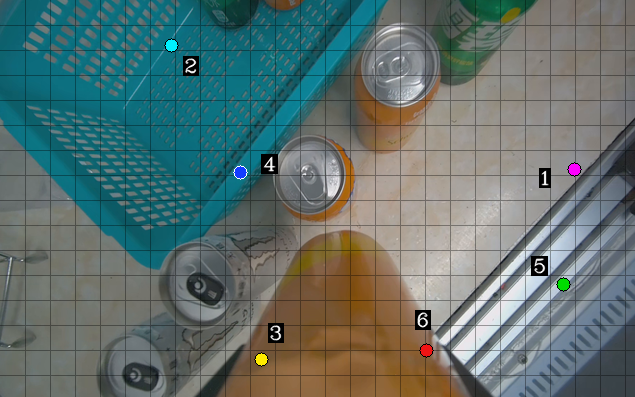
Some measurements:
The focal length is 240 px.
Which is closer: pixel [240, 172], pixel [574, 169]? pixel [240, 172]
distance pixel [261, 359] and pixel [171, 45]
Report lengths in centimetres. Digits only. 37.6
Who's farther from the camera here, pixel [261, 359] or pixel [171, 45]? pixel [171, 45]
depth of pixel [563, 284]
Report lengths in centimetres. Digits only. 23.8
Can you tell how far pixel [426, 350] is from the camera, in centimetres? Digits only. 8.7
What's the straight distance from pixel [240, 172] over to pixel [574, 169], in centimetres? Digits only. 34.1
